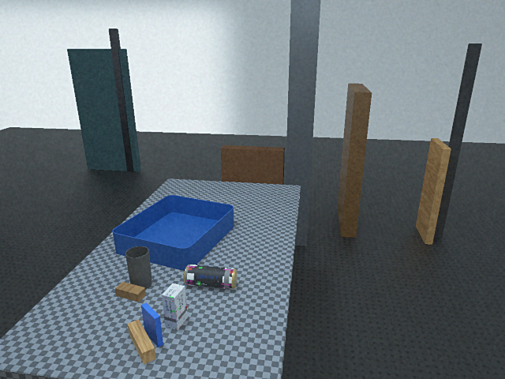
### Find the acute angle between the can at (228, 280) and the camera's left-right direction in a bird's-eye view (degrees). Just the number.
9

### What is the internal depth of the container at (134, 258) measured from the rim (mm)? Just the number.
96

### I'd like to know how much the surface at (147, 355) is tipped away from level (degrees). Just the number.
89

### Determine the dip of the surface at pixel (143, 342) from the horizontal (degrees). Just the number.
1

